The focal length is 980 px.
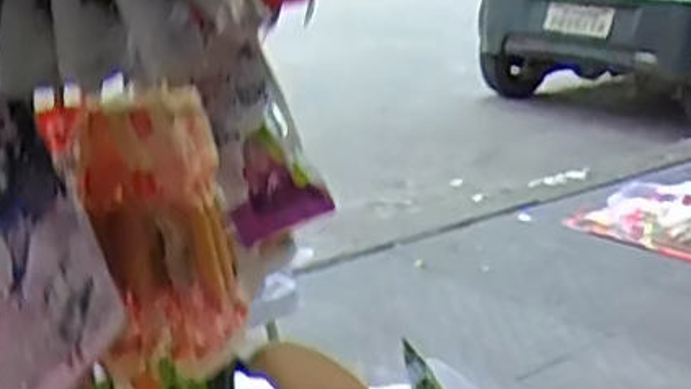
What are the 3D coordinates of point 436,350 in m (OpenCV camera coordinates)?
(0.167, 0.286, 1.782)

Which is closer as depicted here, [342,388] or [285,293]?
[342,388]

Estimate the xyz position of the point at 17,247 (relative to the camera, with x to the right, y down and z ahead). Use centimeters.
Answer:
(-14.4, 2.3, 42.6)

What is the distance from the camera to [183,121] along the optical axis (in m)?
0.537

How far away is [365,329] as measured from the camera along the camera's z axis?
6.210 feet

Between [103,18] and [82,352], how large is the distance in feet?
0.519

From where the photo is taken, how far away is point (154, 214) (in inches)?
20.03

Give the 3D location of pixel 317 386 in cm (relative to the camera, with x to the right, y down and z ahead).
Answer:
(-3.2, 22.4, 113.0)

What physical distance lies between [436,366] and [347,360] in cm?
93.5

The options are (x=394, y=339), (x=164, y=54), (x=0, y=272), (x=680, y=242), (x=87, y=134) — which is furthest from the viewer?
(x=680, y=242)

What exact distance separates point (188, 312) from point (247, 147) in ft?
0.458

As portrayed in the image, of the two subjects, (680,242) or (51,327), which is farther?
(680,242)

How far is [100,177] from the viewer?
514 millimetres

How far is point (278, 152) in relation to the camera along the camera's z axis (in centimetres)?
64.5

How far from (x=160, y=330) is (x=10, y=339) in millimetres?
132

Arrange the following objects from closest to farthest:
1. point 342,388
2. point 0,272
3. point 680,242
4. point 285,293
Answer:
1. point 0,272
2. point 342,388
3. point 285,293
4. point 680,242

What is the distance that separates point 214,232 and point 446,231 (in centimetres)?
196.5

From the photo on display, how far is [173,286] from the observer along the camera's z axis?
1.721 ft

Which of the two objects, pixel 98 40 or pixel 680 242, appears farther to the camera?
pixel 680 242

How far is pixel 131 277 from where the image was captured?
0.531 meters

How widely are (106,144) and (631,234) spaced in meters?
2.247

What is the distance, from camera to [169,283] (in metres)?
0.523

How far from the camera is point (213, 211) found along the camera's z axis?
0.549 meters
